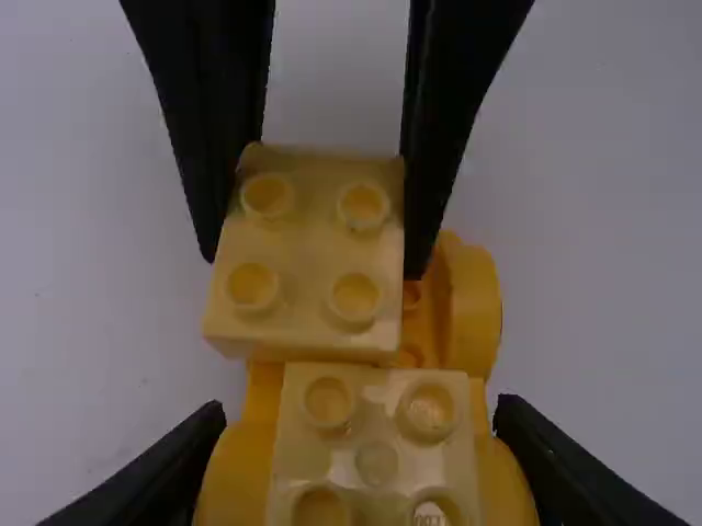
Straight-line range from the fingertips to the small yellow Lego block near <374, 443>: 2.9 cm.
